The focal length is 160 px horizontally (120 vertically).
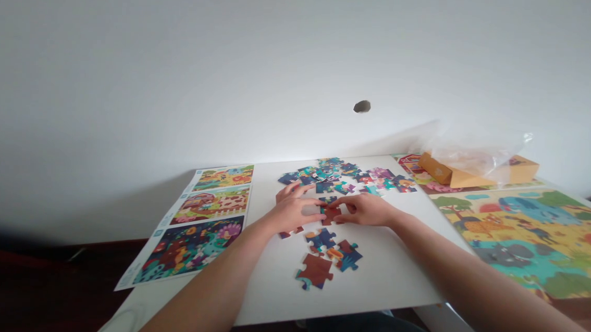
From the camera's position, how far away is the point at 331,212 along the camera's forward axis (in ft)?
1.13

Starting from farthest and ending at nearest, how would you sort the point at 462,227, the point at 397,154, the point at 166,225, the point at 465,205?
the point at 397,154 > the point at 166,225 > the point at 465,205 > the point at 462,227

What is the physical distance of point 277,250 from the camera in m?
0.30

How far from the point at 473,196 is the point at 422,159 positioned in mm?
166

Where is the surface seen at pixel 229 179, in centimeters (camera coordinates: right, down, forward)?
(-18.3, 5.0, 51.2)

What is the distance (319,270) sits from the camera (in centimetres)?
25.5

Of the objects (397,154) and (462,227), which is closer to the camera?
(462,227)

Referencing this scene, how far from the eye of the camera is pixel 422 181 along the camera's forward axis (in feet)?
1.23

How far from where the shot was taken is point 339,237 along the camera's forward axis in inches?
11.55

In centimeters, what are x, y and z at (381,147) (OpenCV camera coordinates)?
(31.4, -9.1, 54.2)

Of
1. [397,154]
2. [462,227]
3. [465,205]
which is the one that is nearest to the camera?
[462,227]

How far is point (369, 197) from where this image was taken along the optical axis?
0.950 ft

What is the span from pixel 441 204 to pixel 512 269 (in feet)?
0.51

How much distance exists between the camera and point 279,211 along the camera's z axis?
1.020 feet

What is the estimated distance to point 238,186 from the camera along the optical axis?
47.4 cm

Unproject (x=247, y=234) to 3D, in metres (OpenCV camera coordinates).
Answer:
(-0.074, 0.148, 0.282)

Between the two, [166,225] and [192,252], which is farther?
[166,225]

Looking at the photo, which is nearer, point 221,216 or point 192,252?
point 192,252

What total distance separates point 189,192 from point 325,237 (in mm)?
388

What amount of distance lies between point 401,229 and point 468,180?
10.87 inches

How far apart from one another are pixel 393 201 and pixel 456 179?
168mm

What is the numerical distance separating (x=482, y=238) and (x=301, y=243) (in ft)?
1.08

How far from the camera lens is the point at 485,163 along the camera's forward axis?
0.968ft
